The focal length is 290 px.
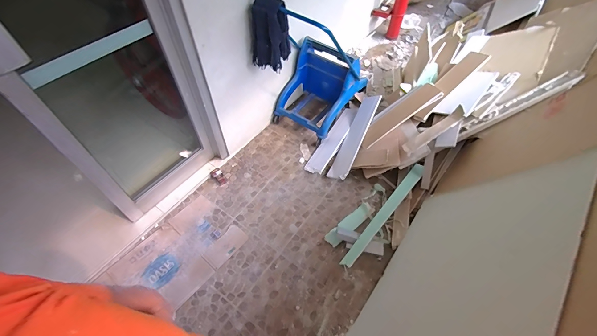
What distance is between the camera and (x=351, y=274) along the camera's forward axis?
4.879 feet

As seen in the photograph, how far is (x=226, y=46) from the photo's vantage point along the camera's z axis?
56.79 inches

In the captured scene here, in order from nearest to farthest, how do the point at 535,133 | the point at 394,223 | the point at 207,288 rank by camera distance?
the point at 535,133
the point at 207,288
the point at 394,223

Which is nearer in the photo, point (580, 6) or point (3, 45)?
point (3, 45)

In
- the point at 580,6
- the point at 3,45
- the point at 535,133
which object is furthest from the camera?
the point at 580,6

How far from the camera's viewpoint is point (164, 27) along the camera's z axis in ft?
4.030

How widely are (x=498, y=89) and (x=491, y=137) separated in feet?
1.197

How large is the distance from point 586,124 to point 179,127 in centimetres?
215.2

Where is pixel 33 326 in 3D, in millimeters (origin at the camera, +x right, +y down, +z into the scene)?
(-177, 106, 192)

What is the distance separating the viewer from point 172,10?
116.5 centimetres

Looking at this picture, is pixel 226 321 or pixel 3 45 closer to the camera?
pixel 3 45

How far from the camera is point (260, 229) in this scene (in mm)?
1624

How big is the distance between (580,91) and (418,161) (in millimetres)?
754

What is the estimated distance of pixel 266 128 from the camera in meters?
2.101

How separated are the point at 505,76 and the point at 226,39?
164.3 cm

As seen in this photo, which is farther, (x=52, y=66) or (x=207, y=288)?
(x=207, y=288)

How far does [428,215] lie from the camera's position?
148.5cm

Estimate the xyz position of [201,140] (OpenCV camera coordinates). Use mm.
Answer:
(-582, -167, 1726)

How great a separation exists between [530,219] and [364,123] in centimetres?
115.6

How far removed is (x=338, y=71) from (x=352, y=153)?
65.5 cm

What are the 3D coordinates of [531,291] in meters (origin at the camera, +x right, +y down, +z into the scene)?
(0.610, 0.324, 0.753)

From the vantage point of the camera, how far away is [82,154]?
123.4cm

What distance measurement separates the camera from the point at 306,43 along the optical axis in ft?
6.214
